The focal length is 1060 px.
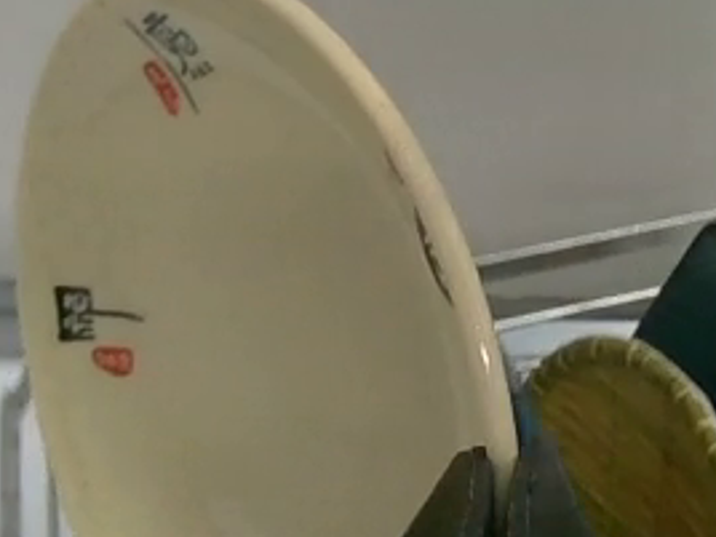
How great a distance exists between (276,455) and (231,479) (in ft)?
0.053

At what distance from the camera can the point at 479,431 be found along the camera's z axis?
5.76 inches

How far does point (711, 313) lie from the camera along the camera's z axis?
29.2 centimetres

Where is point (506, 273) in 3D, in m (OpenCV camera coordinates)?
(0.071, 0.003, 0.500)

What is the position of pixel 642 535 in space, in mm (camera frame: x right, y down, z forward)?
(85, 80, 305)

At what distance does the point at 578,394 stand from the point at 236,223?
0.533ft

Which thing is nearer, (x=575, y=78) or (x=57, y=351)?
(x=57, y=351)

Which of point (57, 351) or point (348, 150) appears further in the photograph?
point (57, 351)

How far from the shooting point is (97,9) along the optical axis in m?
0.206

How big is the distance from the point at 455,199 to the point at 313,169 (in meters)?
0.286

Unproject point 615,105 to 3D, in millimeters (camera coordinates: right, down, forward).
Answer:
(103, -66, 418)

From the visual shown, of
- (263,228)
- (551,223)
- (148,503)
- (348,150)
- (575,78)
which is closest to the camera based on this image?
(348,150)

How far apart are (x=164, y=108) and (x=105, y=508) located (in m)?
0.090

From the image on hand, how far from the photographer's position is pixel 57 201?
235mm

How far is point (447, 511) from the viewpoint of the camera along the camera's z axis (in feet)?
0.376

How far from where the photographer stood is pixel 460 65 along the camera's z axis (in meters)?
0.411

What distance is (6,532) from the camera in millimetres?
464

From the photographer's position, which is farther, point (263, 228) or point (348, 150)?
point (263, 228)

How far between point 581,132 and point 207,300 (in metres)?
0.252

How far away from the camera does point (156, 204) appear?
8.76 inches

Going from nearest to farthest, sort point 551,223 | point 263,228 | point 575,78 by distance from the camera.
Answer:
point 263,228, point 575,78, point 551,223

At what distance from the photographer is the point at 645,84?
40.8 cm

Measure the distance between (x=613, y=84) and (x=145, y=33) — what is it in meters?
0.250
